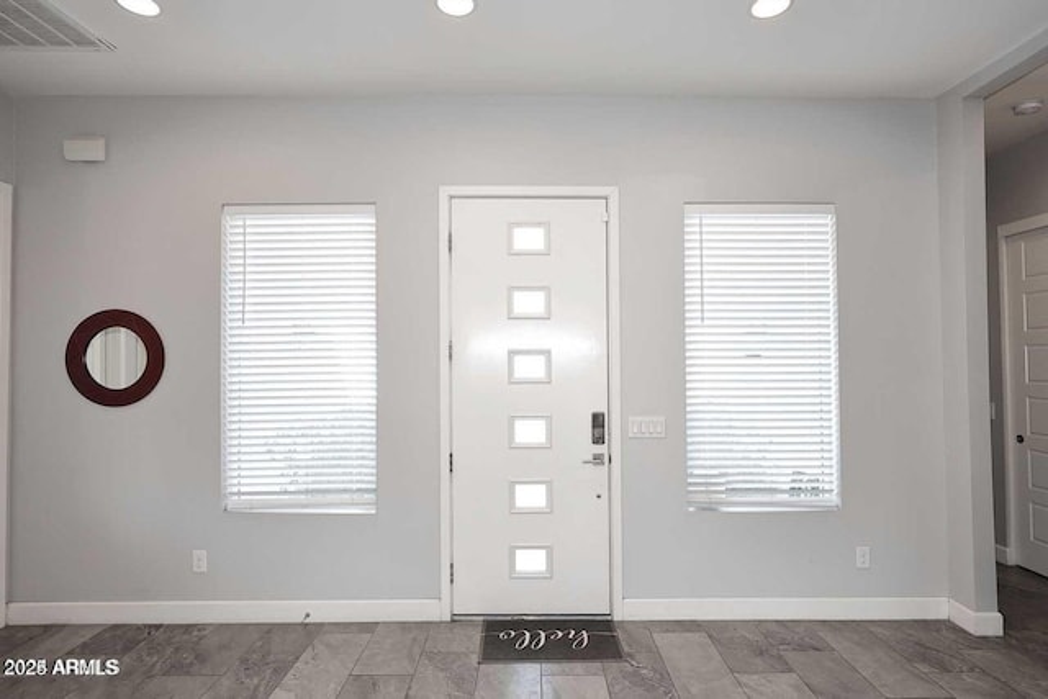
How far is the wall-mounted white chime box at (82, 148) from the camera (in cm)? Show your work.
Edge pixels: (62, 149), (106, 149)
Real size: about 23.1 cm
Size in pixels = 106 - 62 = 44 px
Focal length: about 650 px
Distance from the camera = focal length * real size / size in pixels = 650 * 23.1 / 44 = 341.3 cm
